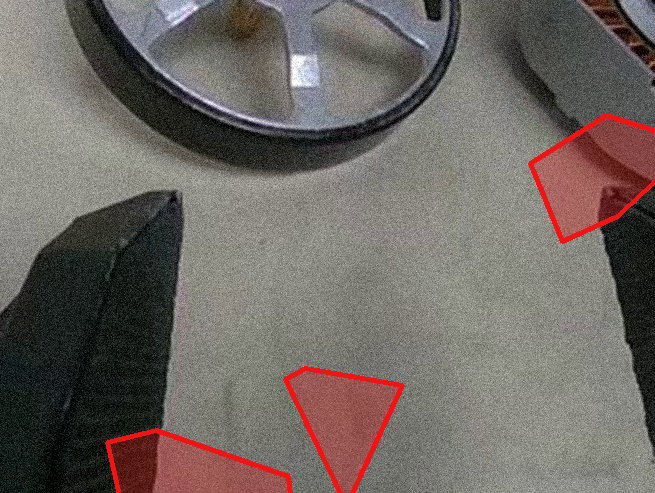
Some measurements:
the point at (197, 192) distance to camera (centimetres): 16.2
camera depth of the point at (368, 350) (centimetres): 15.1
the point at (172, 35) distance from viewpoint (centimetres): 16.9
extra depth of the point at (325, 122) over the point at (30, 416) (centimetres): 9.6
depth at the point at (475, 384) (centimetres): 15.2
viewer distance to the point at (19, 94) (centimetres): 15.8
